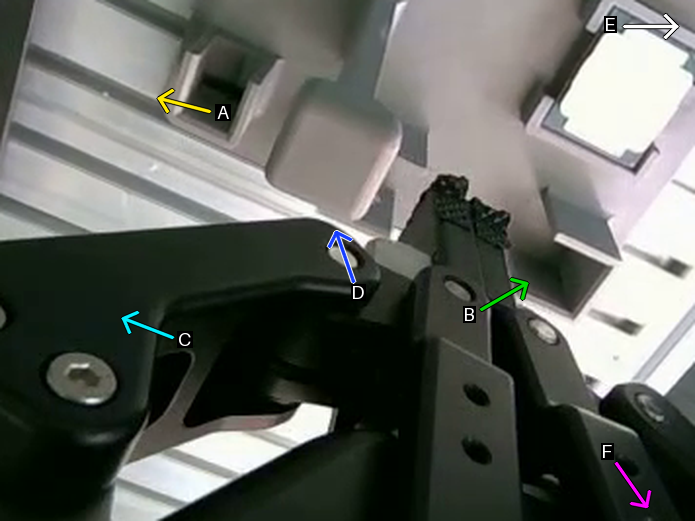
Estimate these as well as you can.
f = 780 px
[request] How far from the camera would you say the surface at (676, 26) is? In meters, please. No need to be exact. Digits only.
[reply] 0.30
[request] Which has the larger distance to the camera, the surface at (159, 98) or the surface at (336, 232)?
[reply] surface at (159, 98)
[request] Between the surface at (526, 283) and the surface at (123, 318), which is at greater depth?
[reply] surface at (526, 283)
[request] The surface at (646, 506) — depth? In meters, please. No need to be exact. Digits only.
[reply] 0.08
